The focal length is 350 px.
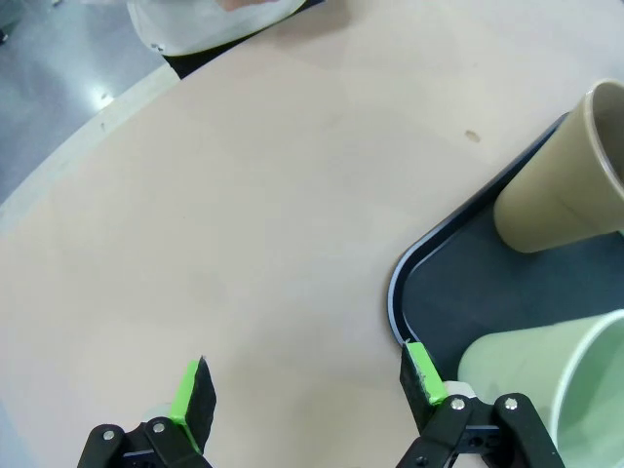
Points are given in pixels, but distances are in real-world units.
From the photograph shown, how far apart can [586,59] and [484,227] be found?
1.187 ft

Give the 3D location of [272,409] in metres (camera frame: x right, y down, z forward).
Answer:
(-0.029, 0.140, 0.268)

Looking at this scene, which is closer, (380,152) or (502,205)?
(502,205)

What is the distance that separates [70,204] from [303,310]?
27.9 centimetres

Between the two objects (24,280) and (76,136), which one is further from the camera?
(76,136)

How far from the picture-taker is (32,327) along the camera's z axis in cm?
29.4

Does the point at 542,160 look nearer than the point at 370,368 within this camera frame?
Yes

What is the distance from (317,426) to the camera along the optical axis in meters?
0.263

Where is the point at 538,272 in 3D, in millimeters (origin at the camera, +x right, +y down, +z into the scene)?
(217, 30, 282)

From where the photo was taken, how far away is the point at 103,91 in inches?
60.08

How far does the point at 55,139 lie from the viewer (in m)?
1.471

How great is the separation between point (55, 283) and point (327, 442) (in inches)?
12.27

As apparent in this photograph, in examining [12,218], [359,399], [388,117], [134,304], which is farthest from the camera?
[12,218]

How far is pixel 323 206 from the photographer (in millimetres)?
311

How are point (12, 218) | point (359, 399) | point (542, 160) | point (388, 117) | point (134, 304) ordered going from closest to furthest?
1. point (542, 160)
2. point (359, 399)
3. point (134, 304)
4. point (388, 117)
5. point (12, 218)

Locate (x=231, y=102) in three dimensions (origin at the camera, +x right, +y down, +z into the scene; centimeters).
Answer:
(-8.0, -14.5, 34.7)

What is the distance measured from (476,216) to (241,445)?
28.9cm

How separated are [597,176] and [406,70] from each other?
262 mm

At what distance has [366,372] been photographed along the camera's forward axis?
0.894ft

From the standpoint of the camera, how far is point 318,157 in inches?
12.75

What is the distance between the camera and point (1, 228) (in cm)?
135.0

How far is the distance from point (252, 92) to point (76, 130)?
1.637 m

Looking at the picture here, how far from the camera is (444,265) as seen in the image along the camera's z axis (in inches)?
11.44
